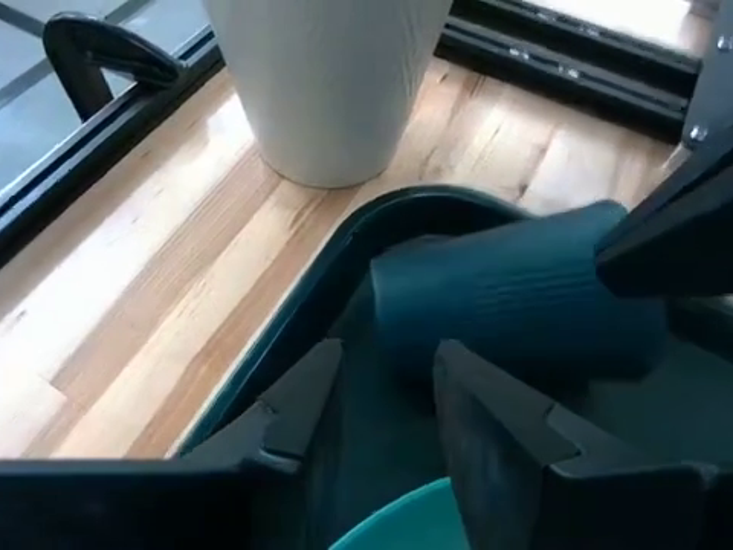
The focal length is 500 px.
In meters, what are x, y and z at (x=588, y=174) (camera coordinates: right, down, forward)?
(0.146, -0.066, 0.328)

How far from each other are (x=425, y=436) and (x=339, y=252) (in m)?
0.104

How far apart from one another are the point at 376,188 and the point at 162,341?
0.155 m

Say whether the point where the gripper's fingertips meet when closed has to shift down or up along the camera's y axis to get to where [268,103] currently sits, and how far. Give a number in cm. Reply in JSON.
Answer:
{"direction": "up", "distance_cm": 10.4}

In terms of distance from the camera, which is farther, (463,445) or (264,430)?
(463,445)

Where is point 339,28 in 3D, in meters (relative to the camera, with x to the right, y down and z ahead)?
(-0.011, -0.104, 0.209)

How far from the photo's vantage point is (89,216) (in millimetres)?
290

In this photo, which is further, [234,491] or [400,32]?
[400,32]

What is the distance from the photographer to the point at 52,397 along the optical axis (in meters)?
0.232

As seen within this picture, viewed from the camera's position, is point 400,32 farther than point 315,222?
No

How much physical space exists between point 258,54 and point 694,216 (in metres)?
0.178

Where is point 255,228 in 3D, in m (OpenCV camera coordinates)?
(-0.066, -0.028, 0.292)

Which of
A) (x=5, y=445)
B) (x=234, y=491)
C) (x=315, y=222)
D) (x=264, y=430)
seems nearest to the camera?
(x=234, y=491)

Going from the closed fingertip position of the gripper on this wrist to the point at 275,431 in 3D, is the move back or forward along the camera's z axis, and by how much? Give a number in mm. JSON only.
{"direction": "back", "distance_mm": 45}

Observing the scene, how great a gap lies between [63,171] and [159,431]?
0.574 ft

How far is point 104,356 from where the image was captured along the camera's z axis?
0.802 ft

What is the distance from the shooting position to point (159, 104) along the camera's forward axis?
0.337 meters

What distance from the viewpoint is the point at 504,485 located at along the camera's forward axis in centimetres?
7.0

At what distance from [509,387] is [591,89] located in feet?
1.109

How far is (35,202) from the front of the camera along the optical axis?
282mm

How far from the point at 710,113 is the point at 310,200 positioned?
25.7 centimetres

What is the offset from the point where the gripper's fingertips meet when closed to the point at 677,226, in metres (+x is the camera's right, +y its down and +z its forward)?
(0.070, -0.032, 0.015)

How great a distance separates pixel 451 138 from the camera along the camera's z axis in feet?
1.117

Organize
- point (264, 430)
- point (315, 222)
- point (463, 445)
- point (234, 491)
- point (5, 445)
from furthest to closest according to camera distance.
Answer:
1. point (315, 222)
2. point (5, 445)
3. point (463, 445)
4. point (264, 430)
5. point (234, 491)

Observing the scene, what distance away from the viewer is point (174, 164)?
1.032ft

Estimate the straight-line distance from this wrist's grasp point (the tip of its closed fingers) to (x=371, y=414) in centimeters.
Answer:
13.3

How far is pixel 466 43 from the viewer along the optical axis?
14.74 inches
